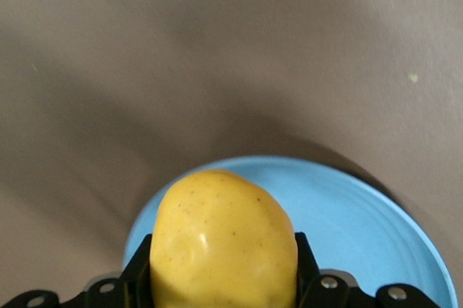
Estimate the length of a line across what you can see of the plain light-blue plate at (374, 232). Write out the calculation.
True span ~ 13.8 cm
Opposite edges: (229, 159), (454, 290)
Span in pixels = sqrt((454 - 229)**2 + (290 - 159)**2) = 260 px
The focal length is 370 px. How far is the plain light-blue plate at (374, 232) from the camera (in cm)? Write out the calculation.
Depth = focal length * true span / span in pixels = 370 * 13.8 / 260 = 19.6 cm
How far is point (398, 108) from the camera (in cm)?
20.0
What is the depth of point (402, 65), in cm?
19.4
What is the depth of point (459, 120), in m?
0.19
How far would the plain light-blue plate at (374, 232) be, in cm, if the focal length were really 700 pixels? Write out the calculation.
Depth = focal length * true span / span in pixels = 700 * 13.8 / 260 = 37.2 cm
